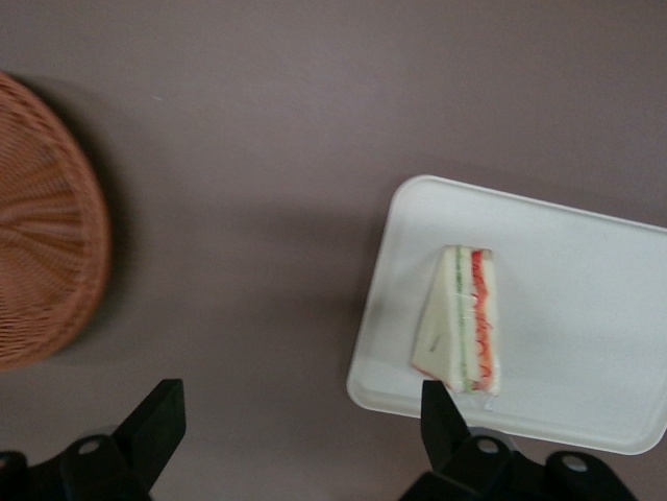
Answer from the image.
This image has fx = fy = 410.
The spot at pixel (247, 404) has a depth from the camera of 0.46m.
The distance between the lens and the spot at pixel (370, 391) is 0.46m.
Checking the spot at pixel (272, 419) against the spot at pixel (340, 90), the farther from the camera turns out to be the spot at pixel (272, 419).
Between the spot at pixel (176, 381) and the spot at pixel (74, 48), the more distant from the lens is the spot at pixel (74, 48).
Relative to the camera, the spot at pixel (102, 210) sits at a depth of 0.36m.
